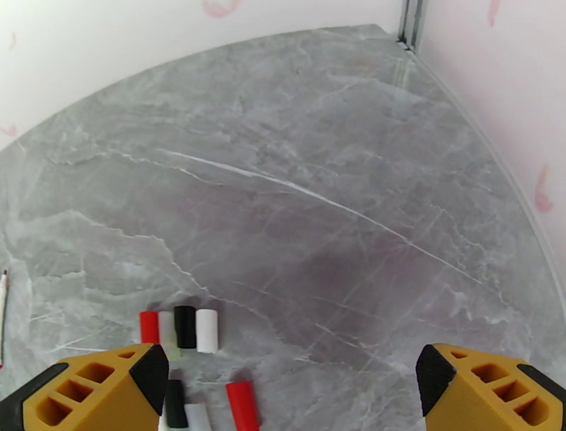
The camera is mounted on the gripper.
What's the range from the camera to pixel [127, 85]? 37.7 cm from the camera.
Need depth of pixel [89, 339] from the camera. It's about 19.9 cm away.
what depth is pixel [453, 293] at About 20.4 cm.
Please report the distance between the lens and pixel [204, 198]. Depth: 26.1 cm.
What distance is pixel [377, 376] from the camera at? About 18.0 cm.
